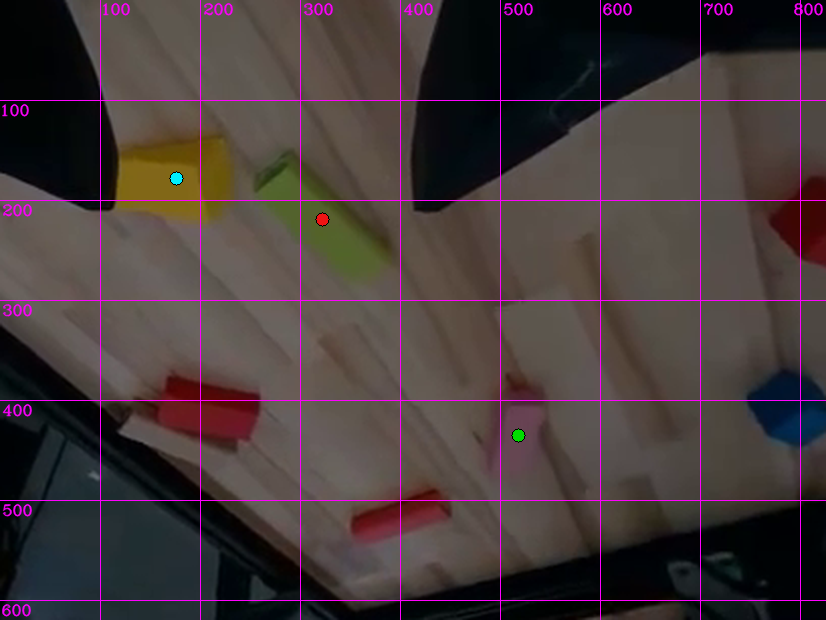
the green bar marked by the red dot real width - 0.03m.
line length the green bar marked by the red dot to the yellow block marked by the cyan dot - 0.07m.
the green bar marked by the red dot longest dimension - 0.08m.
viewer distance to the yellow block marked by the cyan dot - 0.29m.
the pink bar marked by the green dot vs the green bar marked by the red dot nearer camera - The green bar.
